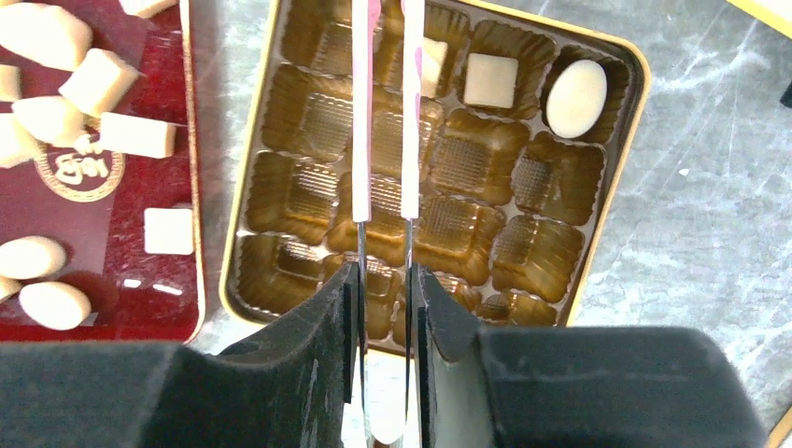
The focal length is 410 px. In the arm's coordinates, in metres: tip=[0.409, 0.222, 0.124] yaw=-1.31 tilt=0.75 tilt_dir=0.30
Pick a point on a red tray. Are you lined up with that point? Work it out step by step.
Red tray: at (67, 205)
Spot straight below the gripper: (400, 233)
Offset right in the image ≈ -0.212 m
Offset up in the image ≈ 0.016 m
Image right, in the arm's axes = (cos(yaw), sin(yaw)) = (cos(-1.31), sin(-1.31)) = (0.258, -0.966)
Image up, in the arm's axes = (-sin(yaw), cos(yaw)) = (0.966, 0.258)
Move = offset right × image right + offset up × image up = -0.212 × (0.258, -0.966) + 0.016 × (0.966, 0.258) = (-0.039, 0.209) m
Target = tip + move = (0.409, 0.222) + (-0.039, 0.209) = (0.370, 0.431) m
Length of the move = √((-0.039)² + 0.209²) = 0.213 m
Lined up (within 0.02 m)? 0.213 ≥ 0.02, so no
